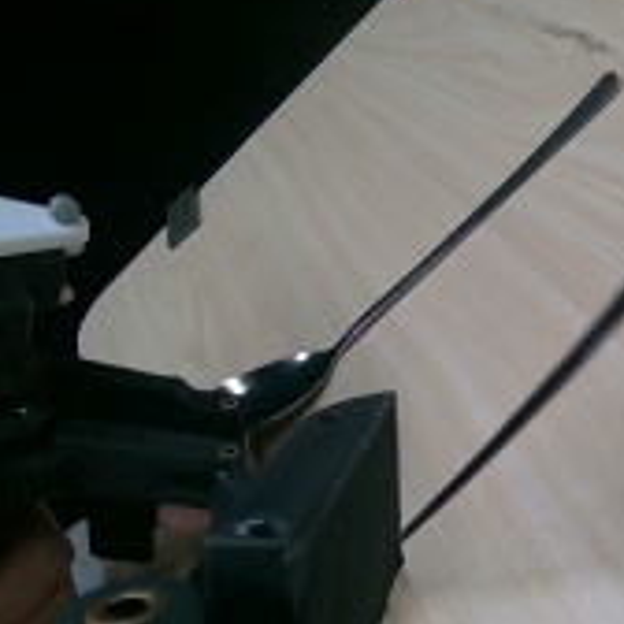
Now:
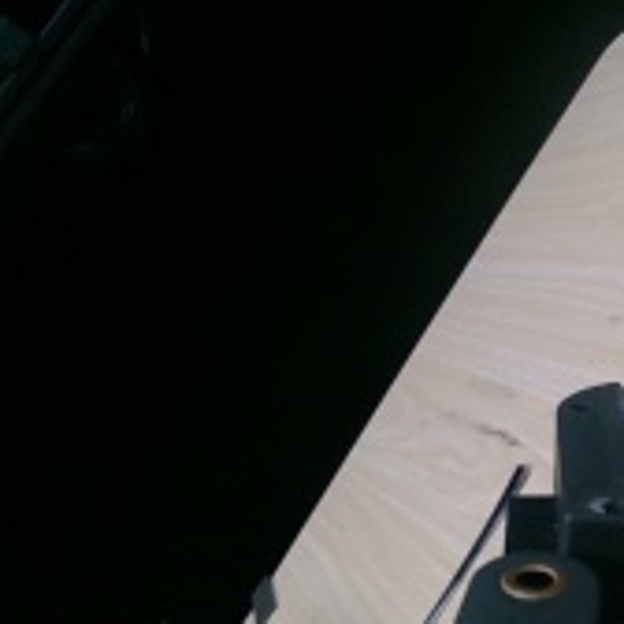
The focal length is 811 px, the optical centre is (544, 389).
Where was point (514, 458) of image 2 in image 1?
[597, 67]
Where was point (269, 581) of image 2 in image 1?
[194, 193]
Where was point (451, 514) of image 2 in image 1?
[480, 133]
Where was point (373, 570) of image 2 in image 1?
[345, 194]
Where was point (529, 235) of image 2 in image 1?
out of view
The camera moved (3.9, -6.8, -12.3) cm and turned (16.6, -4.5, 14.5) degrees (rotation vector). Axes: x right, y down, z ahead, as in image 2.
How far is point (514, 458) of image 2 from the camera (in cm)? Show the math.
Match in image 1: (597, 67)
Lens distortion: small
With the camera's turn undone = (597, 67) rotated by (-16.6, 4.5, -14.5) degrees = (606, 304)
Disparity in y = 304 − 458 = -154 px
Pixels from centre = 304 − 389 = -85 px
Depth = (focal length × move down − pixels from centre × move ahead) ÷ disparity = (811 × (-6.8) − (-85) × (-12.3)) ÷ (-154) = (-5514.8 − 1045.5) ÷ (-154) = -6560.3 ÷ (-154) = 42.6 cm
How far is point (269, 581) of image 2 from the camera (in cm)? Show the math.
Match in image 1: (194, 193)
Lens distortion: small
With the camera's turn undone = (194, 193) rotated by (-16.6, 4.5, -14.5) degrees = (264, 513)
Disparity in y = 513 − 581 = -68 px
Pixels from centre = 513 − 389 = 124 px
Depth = (focal length × move down − pixels from centre × move ahead) ÷ disparity = (811 × (-6.8) − 124 × (-12.3)) ÷ (-68) = (-5514.8 − (-1525.2)) ÷ (-68) = -3989.6 ÷ (-68) = 58.7 cm
